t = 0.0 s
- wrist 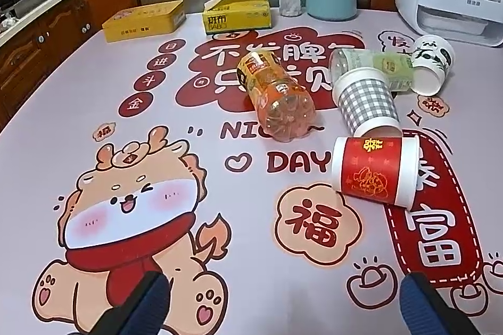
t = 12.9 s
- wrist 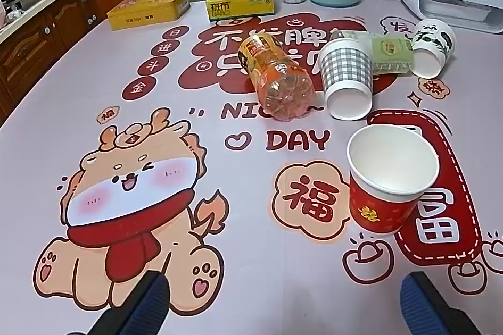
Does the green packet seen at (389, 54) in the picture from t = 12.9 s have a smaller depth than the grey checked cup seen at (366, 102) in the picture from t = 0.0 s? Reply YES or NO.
NO

